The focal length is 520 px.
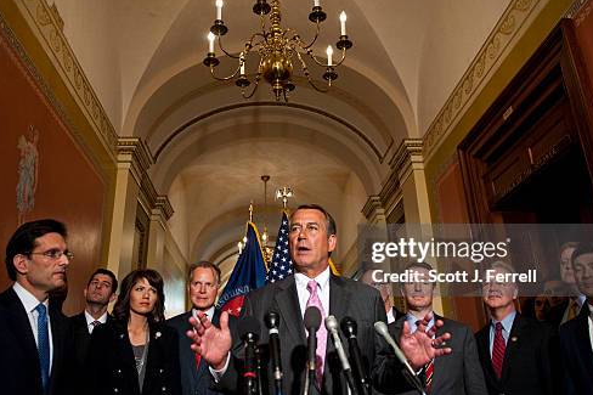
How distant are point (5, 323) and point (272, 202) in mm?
12568

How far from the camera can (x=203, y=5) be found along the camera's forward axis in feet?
21.2

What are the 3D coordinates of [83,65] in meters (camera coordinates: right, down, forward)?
(-2.22, -1.38, 5.37)

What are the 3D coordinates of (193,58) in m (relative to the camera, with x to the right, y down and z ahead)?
(-1.46, -1.97, 7.36)

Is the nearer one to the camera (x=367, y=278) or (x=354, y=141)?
(x=367, y=278)

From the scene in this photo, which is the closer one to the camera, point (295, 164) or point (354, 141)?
point (354, 141)

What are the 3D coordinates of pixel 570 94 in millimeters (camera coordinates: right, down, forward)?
(1871, -707, 3574)

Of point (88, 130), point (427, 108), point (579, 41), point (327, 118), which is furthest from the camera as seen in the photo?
point (327, 118)

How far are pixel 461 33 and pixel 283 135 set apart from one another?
5239 mm

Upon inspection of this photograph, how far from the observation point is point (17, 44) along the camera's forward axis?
382 cm

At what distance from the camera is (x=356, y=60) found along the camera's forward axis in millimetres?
7520

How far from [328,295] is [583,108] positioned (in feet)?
7.86

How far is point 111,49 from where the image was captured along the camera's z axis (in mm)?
6278

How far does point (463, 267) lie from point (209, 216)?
32.3ft

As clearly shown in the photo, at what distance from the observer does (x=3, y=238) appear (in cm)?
359

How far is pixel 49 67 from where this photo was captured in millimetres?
4448

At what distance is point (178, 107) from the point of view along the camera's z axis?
27.1 feet

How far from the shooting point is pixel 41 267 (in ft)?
7.48

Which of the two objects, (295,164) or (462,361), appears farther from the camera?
(295,164)

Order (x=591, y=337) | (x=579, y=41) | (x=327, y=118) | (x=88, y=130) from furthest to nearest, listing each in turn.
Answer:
(x=327, y=118), (x=88, y=130), (x=579, y=41), (x=591, y=337)

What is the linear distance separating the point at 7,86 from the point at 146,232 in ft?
17.7

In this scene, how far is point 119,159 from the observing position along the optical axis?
6.85m

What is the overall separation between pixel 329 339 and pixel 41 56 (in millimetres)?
3725
